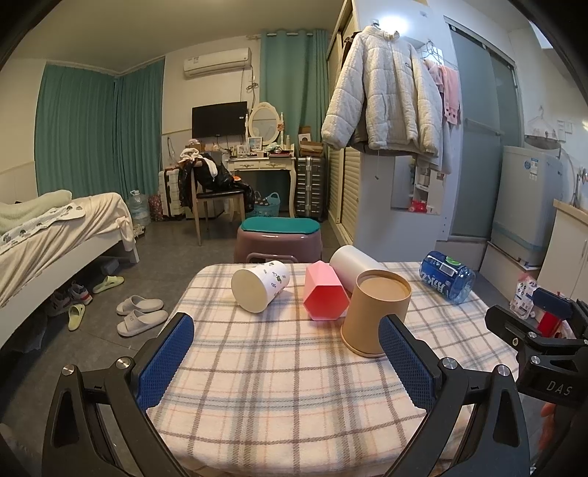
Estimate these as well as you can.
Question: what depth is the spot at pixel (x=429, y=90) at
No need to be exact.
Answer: 75 centimetres

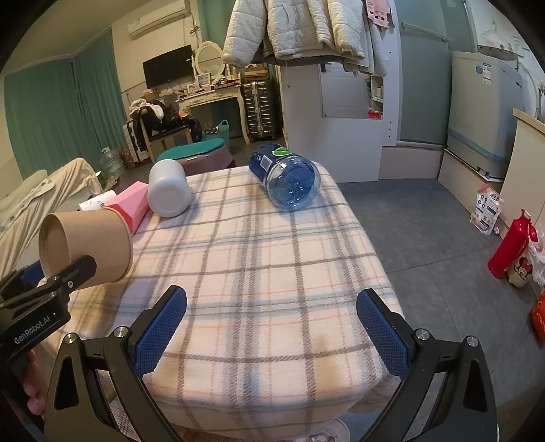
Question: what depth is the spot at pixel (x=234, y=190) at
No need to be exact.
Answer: 34 centimetres

